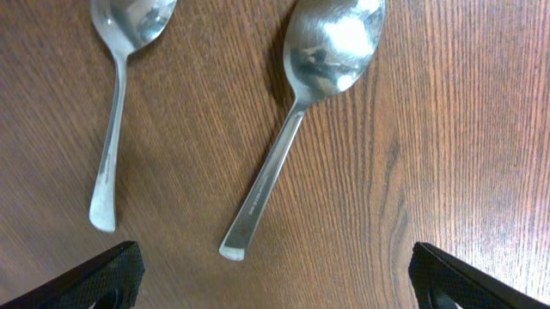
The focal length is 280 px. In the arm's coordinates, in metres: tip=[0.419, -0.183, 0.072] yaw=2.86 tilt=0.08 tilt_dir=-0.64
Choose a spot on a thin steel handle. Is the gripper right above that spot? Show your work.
Thin steel handle: at (234, 248)
Where the gripper would land: (283, 161)
Offset right in the picture ≈ -0.033 m
Offset up in the picture ≈ -0.068 m
Picture right, in the arm's axes = (cos(yaw), sin(yaw)) = (cos(2.86), sin(2.86)) = (-0.961, 0.278)
Picture up, in the arm's axes = (-sin(yaw), cos(yaw)) = (-0.278, -0.961)
Move = offset right × picture right + offset up × picture up = -0.033 × (-0.961, 0.278) + (-0.068) × (-0.278, -0.961) = (0.051, 0.056) m
Target = tip + move = (0.419, -0.183) + (0.051, 0.056) = (0.470, -0.127) m
Length of the move = √(0.051² + 0.056²) = 0.076 m
Lined up (within 0.02 m)? 0.076 ≥ 0.02, so no
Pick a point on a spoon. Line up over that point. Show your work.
Spoon: at (335, 26)
Where the gripper would land: (283, 161)
Offset right in the picture ≈ 0.022 m
Offset up in the picture ≈ 0.073 m
Picture right, in the arm's axes = (cos(yaw), sin(yaw)) = (cos(2.86), sin(2.86)) = (-0.961, 0.278)
Picture up, in the arm's axes = (-sin(yaw), cos(yaw)) = (-0.278, -0.961)
Move = offset right × picture right + offset up × picture up = 0.022 × (-0.961, 0.278) + 0.073 × (-0.278, -0.961) = (-0.041, -0.064) m
Target = tip + move = (0.419, -0.183) + (-0.041, -0.064) = (0.378, -0.247) m
Length of the move = √((-0.041)² + (-0.064)²) = 0.076 m
Lined up before the move (within 0.02 m)? 0.076 ≥ 0.02, so no
